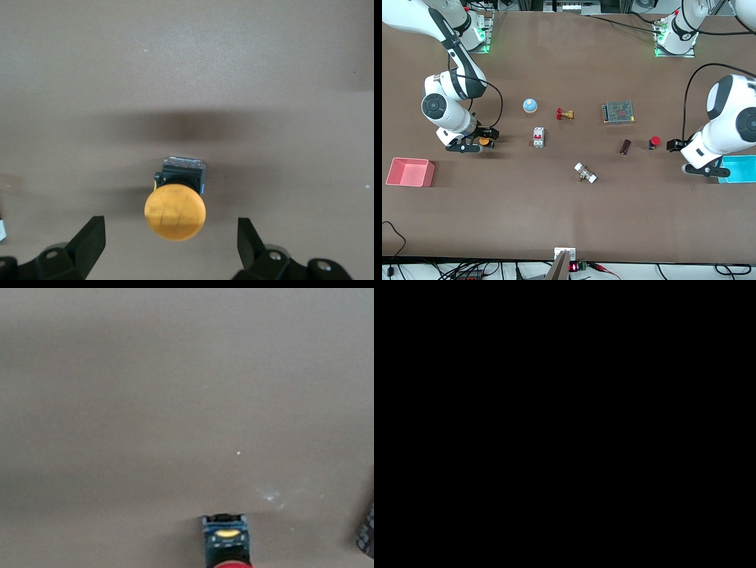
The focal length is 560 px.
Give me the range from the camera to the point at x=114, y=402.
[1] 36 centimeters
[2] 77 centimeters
[1] 36 centimeters
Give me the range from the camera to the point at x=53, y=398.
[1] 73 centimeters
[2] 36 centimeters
[2] 36 centimeters
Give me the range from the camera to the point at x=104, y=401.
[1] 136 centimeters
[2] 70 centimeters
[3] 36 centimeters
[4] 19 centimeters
[3] 36 centimeters
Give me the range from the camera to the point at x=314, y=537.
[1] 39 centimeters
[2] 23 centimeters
[1] 39 centimeters
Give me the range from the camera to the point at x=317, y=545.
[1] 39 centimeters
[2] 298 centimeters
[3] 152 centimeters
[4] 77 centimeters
[1] 39 centimeters
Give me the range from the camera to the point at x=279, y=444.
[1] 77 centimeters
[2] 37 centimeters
[2] 37 centimeters
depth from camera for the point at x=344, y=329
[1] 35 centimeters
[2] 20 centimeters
[1] 35 centimeters
